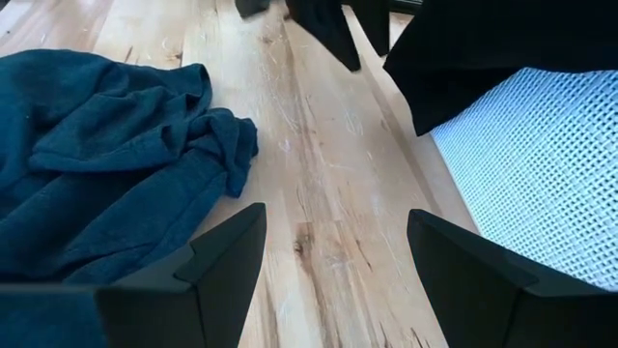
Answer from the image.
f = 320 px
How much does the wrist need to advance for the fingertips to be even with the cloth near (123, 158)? Approximately 8.8cm.
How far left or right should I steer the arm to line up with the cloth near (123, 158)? 12.5cm left.
